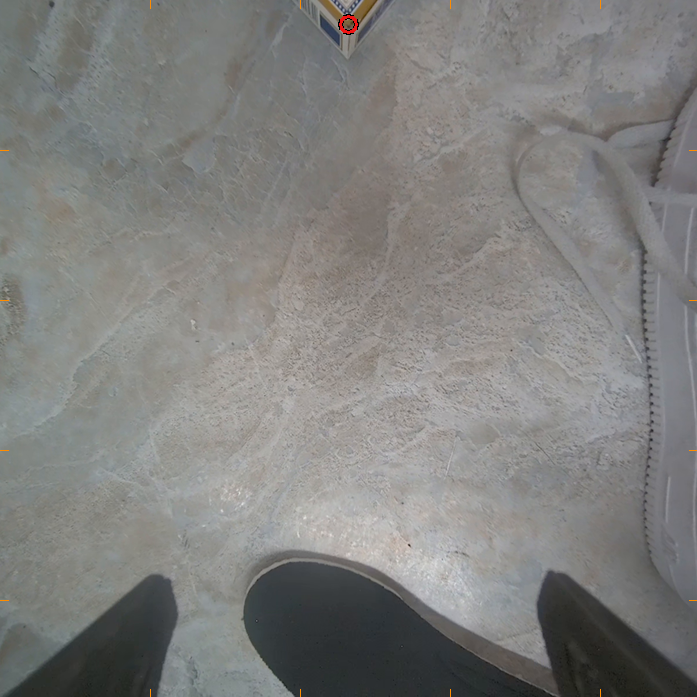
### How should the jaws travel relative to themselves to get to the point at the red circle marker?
left by 0.5 cm, up by 13.8 cm and forward by 16.1 cm

